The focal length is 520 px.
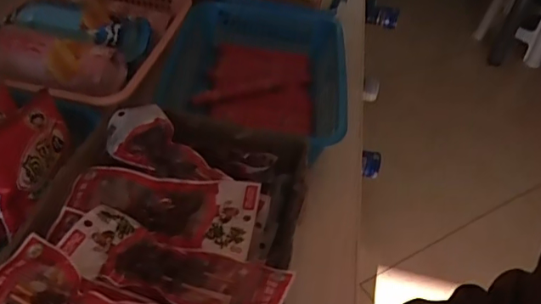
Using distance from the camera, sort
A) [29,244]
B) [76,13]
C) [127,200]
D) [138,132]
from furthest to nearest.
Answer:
1. [76,13]
2. [138,132]
3. [127,200]
4. [29,244]

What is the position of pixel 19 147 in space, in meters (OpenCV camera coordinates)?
(-0.243, -0.005, 0.494)

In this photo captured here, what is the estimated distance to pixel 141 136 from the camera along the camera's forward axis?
1.812 feet

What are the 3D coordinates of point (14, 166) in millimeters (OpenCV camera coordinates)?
(-242, 13, 484)

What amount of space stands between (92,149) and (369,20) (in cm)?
90.3

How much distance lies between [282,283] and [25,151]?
282mm

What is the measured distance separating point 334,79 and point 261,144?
0.245 metres

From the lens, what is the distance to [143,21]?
717mm

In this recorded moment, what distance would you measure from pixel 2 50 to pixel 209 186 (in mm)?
369

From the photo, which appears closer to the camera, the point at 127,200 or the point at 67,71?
the point at 127,200

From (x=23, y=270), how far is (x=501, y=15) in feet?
7.000

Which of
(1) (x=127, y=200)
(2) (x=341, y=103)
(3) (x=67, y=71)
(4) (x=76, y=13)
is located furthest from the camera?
(2) (x=341, y=103)

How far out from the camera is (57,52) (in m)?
0.656

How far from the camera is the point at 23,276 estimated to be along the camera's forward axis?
16.57 inches

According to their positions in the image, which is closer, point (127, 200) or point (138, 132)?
point (127, 200)

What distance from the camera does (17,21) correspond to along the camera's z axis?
718 millimetres

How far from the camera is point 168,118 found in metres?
0.585

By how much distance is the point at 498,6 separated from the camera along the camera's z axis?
80.57 inches

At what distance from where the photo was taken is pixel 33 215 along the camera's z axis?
476 mm

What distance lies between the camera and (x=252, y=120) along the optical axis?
76.1 cm

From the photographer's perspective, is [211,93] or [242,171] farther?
[211,93]

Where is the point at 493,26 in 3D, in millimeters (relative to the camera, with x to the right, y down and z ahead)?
(904, -507, 2119)

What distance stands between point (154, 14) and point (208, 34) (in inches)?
3.59
